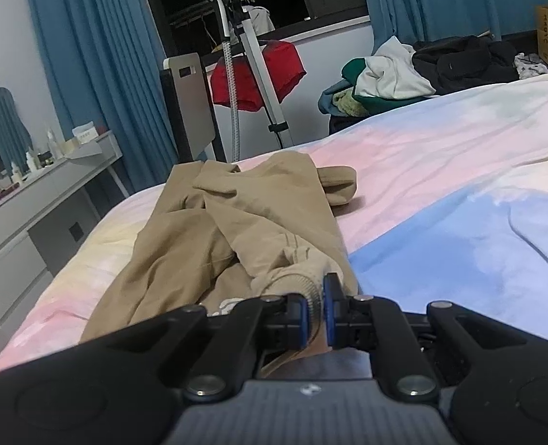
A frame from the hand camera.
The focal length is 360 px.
(1) From the camera, how far is pixel [363, 333]? No need to be exact. Answer in a sentence.
Solution: Relative to the camera, pixel [363, 333] sits at a depth of 9cm.
(2) Tell me whether pixel [93, 153] is closer to the camera than pixel [198, 88]. Return a boolean.
Solution: False
(3) Distance, pixel [369, 82] to pixel [528, 306]? No need to be exact. Answer in a sentence.
Solution: distance from pixel [369, 82] to pixel [528, 306] is roughly 123cm
